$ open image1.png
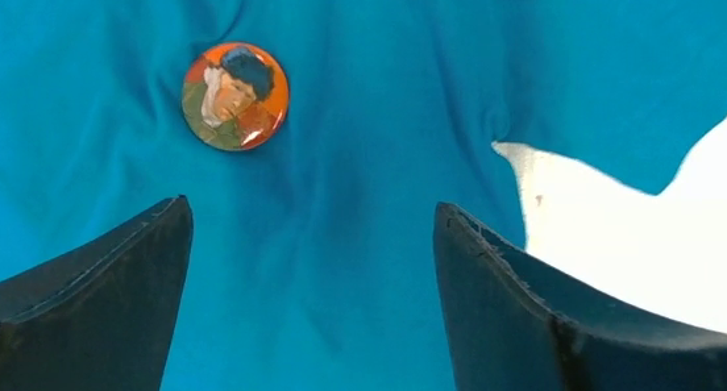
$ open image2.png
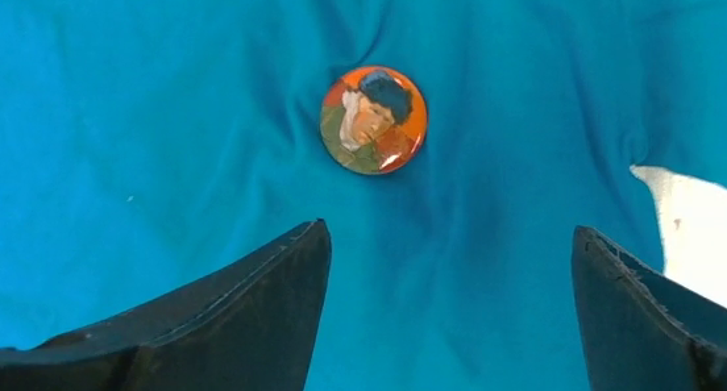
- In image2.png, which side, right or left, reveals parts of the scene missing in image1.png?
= left
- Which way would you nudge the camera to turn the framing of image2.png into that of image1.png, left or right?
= right
